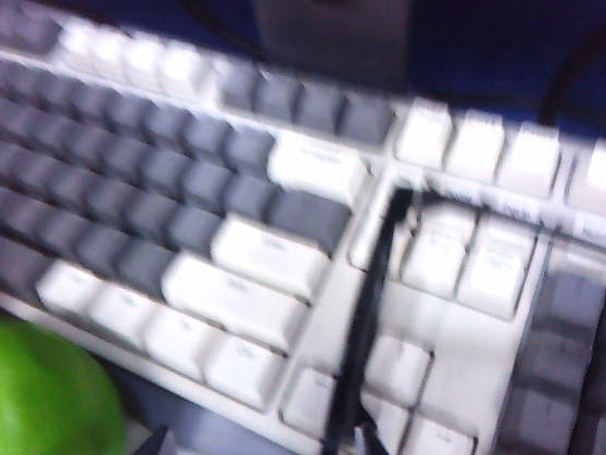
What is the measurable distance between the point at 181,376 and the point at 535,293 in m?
0.119

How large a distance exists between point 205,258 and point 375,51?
4.08 inches

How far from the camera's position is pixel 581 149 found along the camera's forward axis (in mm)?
169

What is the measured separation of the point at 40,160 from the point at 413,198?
0.154 m

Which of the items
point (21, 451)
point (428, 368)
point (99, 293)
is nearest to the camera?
point (21, 451)

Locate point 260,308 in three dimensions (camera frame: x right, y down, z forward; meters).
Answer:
(-0.015, 0.028, 0.168)

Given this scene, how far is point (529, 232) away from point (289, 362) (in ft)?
0.294

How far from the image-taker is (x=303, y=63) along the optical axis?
0.703ft

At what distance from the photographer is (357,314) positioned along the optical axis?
0.158m

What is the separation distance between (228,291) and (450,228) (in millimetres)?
79

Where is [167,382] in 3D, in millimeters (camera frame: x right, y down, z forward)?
(-46, 52, 167)

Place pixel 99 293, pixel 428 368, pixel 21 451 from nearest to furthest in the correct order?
pixel 21 451, pixel 428 368, pixel 99 293

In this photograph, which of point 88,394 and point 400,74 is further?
point 400,74

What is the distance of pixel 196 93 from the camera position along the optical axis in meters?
0.215

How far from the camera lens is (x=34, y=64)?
0.796 ft

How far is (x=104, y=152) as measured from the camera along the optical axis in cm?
20.6

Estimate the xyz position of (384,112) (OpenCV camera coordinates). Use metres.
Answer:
(0.031, -0.044, 0.190)

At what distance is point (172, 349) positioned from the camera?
16.6 cm

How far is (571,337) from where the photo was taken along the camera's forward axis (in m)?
0.146

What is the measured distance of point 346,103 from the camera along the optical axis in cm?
19.5

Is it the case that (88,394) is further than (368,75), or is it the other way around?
(368,75)
